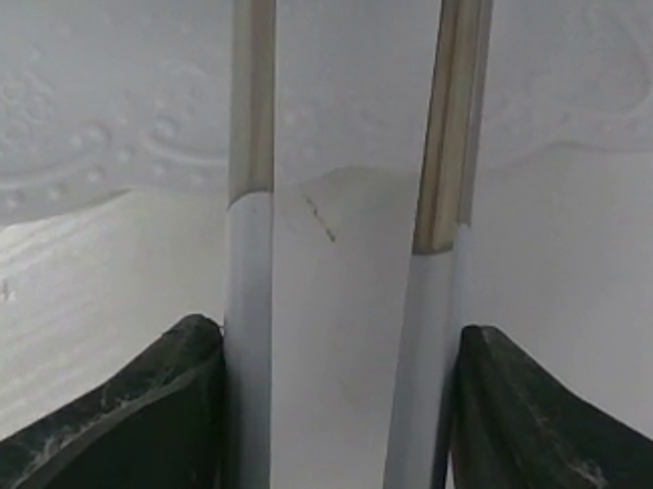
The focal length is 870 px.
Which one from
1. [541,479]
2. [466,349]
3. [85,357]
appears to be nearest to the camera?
[541,479]

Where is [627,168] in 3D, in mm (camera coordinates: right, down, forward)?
(88, -22, 249)

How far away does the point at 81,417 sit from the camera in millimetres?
101

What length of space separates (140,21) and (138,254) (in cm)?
6.0

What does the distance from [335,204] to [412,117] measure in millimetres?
31

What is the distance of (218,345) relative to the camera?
13.6 centimetres

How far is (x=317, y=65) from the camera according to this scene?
0.739 feet

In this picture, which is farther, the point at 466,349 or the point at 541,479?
the point at 466,349

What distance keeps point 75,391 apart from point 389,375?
3.32 inches

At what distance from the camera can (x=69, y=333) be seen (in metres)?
0.23

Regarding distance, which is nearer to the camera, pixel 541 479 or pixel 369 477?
pixel 541 479

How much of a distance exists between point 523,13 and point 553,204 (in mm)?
54

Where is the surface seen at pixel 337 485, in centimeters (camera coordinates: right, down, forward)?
(0.3, 6.7, 24.2)

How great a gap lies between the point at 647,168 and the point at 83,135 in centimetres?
15.7

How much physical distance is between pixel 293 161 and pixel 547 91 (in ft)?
0.23

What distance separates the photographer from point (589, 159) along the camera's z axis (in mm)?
247

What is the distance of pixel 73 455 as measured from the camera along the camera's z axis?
3.46 inches

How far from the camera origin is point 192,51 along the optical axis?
0.22m

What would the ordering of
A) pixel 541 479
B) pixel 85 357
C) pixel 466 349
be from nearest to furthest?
pixel 541 479 < pixel 466 349 < pixel 85 357

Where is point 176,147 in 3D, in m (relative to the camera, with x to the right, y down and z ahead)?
(-0.037, -0.024, 0.216)

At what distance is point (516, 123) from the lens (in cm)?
22.9

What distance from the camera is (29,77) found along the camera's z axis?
21.7 cm
